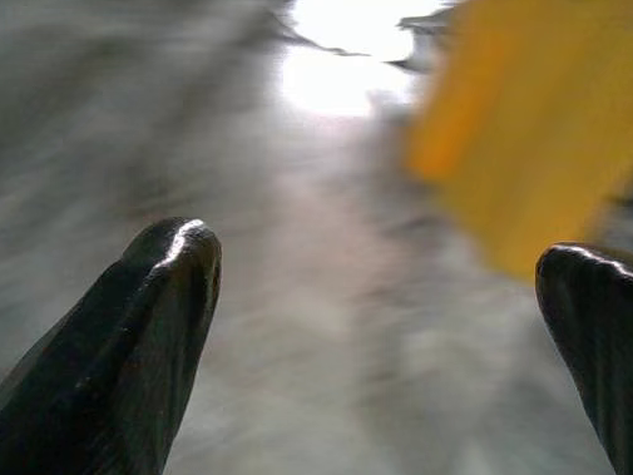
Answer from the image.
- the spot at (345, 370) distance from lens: 869 millimeters.
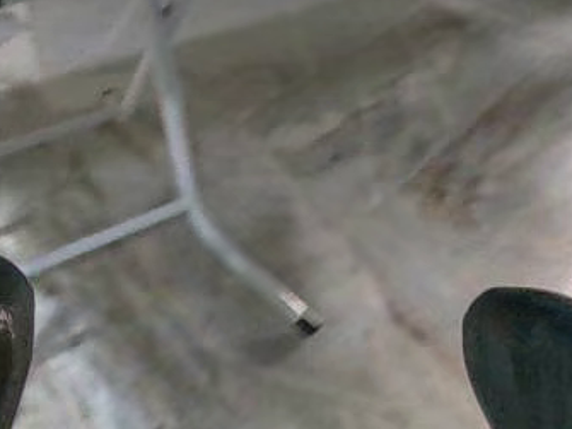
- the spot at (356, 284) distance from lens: 1032 millimeters.
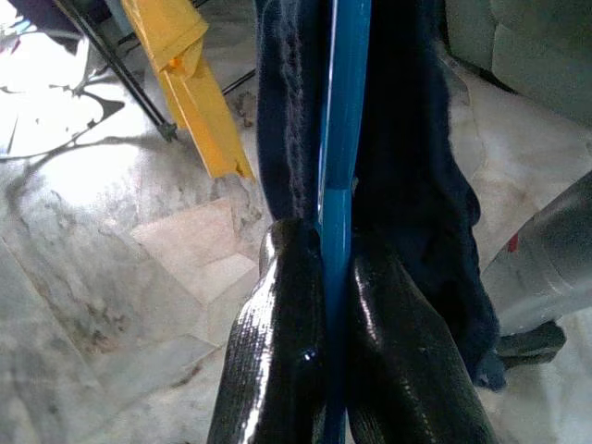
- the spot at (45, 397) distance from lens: 931 millimeters.
